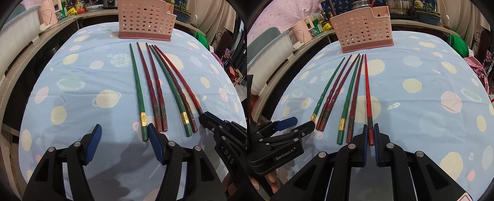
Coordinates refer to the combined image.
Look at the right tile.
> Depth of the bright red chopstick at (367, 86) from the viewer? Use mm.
172mm.
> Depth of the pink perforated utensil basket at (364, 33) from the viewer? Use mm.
235mm.
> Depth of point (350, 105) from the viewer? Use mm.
159mm.
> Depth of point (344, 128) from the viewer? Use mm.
134mm.
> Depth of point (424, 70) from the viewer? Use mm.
171mm.
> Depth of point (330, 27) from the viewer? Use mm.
715mm.
